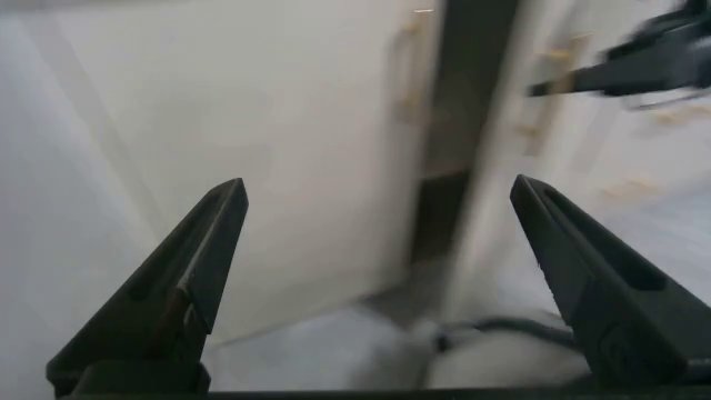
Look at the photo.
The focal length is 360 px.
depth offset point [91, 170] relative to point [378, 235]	-0.30 m.
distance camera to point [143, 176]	0.42 m.
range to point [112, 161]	0.39 m.
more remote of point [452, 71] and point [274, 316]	Point [274, 316].
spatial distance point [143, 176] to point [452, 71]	0.41 m.
